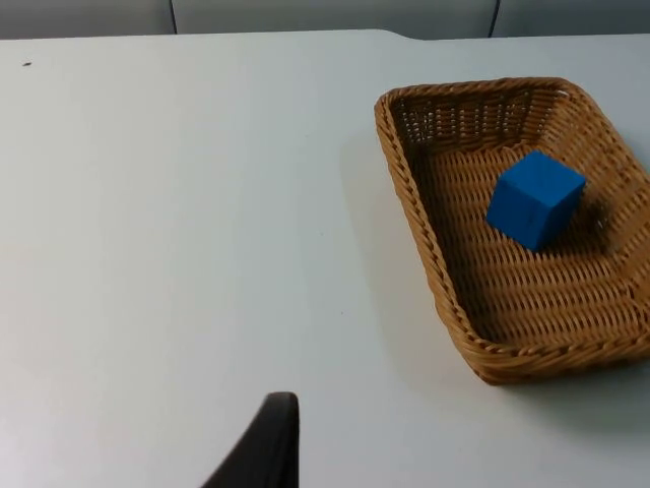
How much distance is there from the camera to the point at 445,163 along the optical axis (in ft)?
1.942

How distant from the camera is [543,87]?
579 mm

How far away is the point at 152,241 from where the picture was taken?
1.735ft

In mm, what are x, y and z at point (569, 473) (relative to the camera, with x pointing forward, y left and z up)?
(406, -156, -141)

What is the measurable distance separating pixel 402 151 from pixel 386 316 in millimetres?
138

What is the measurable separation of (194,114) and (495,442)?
0.432 metres

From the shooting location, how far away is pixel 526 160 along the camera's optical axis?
0.509m

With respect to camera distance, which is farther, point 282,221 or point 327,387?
point 282,221

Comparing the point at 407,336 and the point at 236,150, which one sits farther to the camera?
the point at 236,150

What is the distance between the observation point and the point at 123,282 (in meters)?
0.500

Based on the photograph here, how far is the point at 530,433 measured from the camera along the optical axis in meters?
0.423

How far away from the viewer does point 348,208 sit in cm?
56.1

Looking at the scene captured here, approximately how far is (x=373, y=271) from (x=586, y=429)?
0.193m

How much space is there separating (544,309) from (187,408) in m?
0.275

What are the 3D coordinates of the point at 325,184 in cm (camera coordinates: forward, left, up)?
(58.1, 0.3, 6.6)

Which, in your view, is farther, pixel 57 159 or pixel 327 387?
pixel 57 159

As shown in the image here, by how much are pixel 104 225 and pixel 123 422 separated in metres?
0.190

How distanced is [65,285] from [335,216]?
9.03 inches

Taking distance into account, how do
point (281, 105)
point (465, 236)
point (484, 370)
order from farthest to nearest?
point (281, 105) > point (465, 236) > point (484, 370)

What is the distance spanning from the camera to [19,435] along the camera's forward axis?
1.361ft

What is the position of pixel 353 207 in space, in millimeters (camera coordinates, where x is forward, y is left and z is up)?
(561, -23, 43)

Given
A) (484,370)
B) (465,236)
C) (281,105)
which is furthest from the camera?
(281,105)

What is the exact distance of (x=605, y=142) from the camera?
53.0 centimetres
